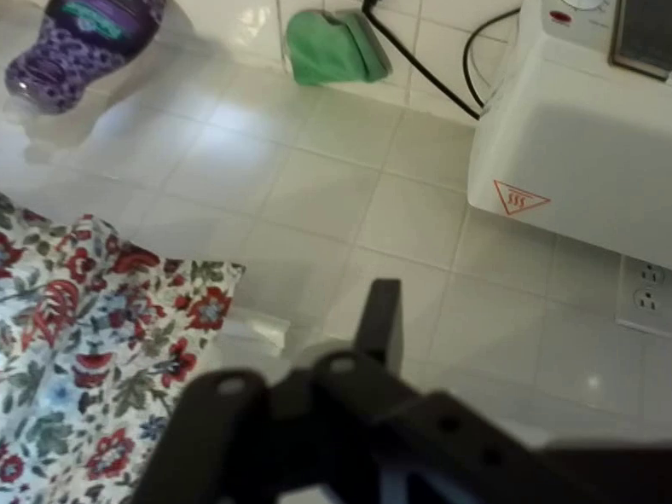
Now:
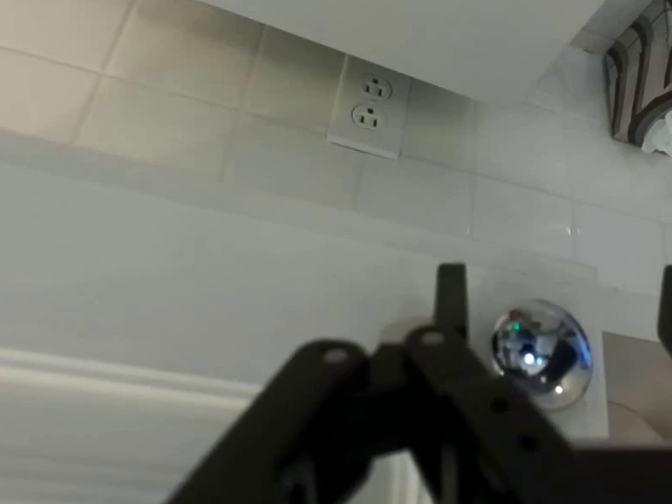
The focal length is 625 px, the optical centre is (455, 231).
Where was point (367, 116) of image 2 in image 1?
[646, 300]
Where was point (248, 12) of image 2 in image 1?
[570, 233]
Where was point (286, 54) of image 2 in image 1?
[577, 247]
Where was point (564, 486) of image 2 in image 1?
on the gripper
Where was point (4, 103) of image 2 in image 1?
hidden
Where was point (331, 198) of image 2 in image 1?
[623, 375]
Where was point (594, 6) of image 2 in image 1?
out of view
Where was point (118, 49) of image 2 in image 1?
[459, 251]
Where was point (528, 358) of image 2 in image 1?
out of view
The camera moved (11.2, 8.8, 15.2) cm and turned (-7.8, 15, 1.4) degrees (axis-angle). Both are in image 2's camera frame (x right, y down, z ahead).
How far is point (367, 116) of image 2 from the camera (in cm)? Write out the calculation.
Match in image 1: (646, 300)
Lens distortion: small
Corrected for the turn = (646, 300) rotated by (7.8, -15, -1.4) degrees = (477, 211)
Shift in x = 477 - 367 = 110 px
Pixels from centre = 477 - 455 = 22 px
Depth = (focal length * move right - pixels from centre * move ahead) / shift = (625 * 11.2 - 22 * 15.2) / 110 = (7000 - 334.4) / 110 = 6665.6 / 110 = 60.6 cm
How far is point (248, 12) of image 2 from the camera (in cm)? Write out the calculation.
Match in image 1: (570, 233)
Lens distortion: small
Corrected for the turn = (570, 233) rotated by (7.8, -15, -1.4) degrees = (404, 147)
Shift in x = 404 - 248 = 156 px
Pixels from centre = 404 - 455 = -51 px
Depth = (focal length * move right - pixels from centre * move ahead) / shift = (625 * 11.2 - (-51) * 15.2) / 156 = (7000 - (-775.2)) / 156 = 7775.2 / 156 = 49.8 cm
